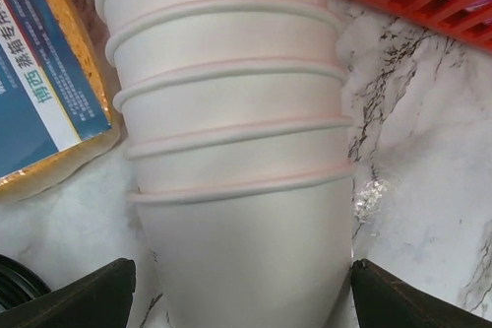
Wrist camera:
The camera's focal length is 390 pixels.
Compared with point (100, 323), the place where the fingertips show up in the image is higher.
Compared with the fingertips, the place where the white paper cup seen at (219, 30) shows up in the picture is higher.
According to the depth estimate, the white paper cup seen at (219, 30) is 4in from the camera.
